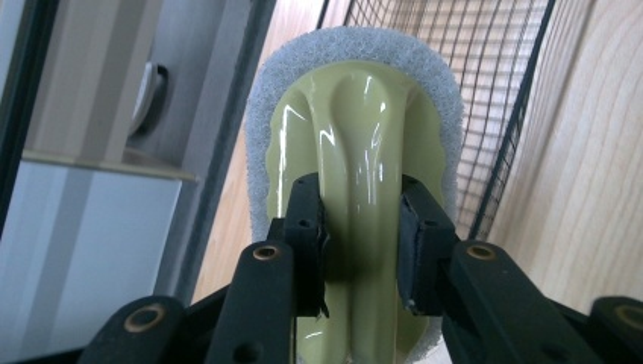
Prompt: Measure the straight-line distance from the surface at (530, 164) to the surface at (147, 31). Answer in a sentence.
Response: I get 48.8 in.

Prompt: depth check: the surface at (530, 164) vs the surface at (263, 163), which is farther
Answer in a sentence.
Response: It would be the surface at (530, 164).

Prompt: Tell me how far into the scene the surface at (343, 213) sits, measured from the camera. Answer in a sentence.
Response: The camera is 3.4 in from the surface at (343, 213).

